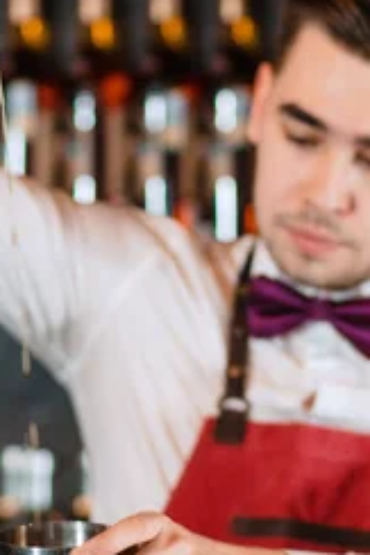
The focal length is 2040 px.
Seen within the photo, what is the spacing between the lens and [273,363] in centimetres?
203

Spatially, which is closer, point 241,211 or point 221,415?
point 221,415

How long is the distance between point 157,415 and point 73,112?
0.77 m

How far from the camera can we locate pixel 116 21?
282 cm

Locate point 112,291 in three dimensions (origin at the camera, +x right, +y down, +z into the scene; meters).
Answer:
(-0.07, 0.01, 2.02)

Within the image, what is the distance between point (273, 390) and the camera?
2013 mm

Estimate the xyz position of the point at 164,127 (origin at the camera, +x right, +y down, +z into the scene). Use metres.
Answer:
(-0.03, -0.19, 2.65)

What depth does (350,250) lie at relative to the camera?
6.43 feet

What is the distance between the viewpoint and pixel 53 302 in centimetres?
201

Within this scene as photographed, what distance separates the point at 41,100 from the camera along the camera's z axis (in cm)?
267

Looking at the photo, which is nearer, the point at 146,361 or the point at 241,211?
the point at 146,361

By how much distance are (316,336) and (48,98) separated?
2.56 ft

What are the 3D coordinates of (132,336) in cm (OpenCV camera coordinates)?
(-5, 6, 202)

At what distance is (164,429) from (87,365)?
10cm

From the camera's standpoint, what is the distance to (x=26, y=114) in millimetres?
2661

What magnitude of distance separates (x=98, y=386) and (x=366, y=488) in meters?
0.29

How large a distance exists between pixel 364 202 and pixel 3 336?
3.30 feet

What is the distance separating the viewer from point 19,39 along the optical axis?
8.98ft

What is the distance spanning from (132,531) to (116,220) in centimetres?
81

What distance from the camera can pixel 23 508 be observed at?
2.72m

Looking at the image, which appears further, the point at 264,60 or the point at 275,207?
the point at 264,60
